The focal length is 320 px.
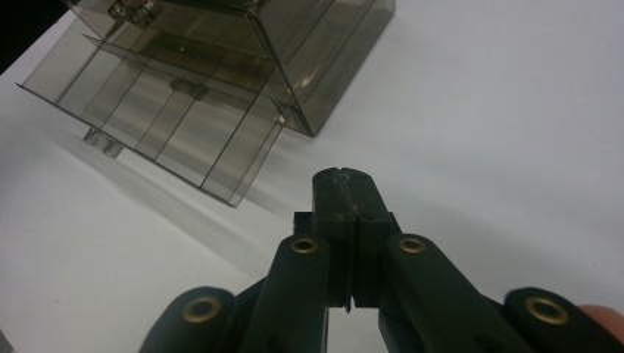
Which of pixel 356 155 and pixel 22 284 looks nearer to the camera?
pixel 356 155

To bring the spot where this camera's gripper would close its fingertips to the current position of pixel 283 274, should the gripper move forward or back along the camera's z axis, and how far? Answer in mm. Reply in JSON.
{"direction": "back", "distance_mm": 49}

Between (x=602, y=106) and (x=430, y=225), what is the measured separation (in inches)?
4.84

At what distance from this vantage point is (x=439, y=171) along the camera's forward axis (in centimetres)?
19.4

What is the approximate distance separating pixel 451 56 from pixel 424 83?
0.029 metres

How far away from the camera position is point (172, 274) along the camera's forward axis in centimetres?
21.1

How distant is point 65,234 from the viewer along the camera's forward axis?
0.252 m

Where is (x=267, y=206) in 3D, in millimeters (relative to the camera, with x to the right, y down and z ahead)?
(-30, 21, 215)

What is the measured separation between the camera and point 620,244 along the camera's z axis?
154 mm

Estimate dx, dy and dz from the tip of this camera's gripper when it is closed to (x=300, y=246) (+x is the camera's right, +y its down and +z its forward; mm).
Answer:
(-11, 10, -38)

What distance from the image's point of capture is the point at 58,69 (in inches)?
10.56

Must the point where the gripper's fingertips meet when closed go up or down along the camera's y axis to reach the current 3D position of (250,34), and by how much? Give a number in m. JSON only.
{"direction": "up", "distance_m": 0.076}

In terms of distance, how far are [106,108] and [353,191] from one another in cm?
31.4

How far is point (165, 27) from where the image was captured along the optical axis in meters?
0.203

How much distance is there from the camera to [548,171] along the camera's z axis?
0.582 ft

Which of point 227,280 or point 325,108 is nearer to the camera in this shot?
point 227,280

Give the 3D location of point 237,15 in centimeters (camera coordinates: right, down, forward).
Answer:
(-3.4, -7.4, 14.6)

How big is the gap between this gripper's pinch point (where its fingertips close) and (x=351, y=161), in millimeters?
104

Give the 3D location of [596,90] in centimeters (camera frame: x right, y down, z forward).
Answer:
(17.1, -5.1, 19.0)

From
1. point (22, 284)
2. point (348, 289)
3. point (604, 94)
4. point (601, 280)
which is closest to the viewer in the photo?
point (348, 289)

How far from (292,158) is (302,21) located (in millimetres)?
91

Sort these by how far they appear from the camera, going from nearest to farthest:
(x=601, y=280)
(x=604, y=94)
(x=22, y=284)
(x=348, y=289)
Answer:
1. (x=348, y=289)
2. (x=601, y=280)
3. (x=604, y=94)
4. (x=22, y=284)

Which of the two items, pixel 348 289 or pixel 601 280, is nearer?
pixel 348 289

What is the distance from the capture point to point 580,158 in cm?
17.6

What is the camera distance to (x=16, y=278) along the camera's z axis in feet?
0.802

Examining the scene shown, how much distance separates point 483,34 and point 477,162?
4.13 inches

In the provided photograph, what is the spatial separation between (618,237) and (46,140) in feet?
1.458
